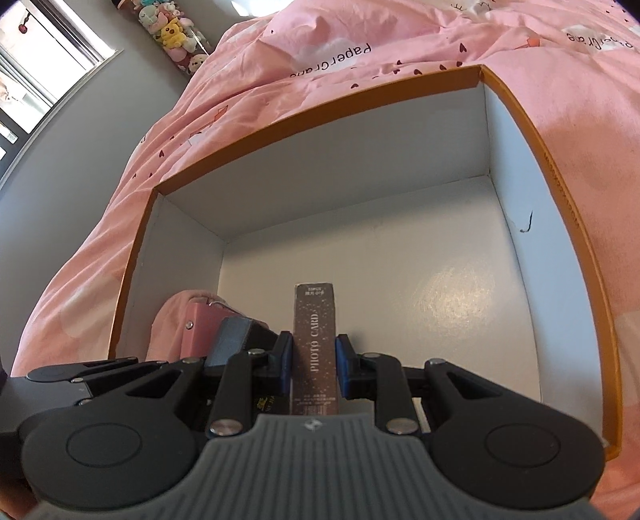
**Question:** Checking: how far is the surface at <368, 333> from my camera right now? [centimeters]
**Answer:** 22.5 cm

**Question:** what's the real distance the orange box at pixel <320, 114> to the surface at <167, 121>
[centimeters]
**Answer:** 53.2 cm

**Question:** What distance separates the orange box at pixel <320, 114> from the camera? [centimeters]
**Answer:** 19.1 cm

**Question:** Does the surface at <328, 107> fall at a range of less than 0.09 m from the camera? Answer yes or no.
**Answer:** No

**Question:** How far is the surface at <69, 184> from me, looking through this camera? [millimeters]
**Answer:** 1084 mm

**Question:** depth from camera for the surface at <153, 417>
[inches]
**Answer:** 2.2 in

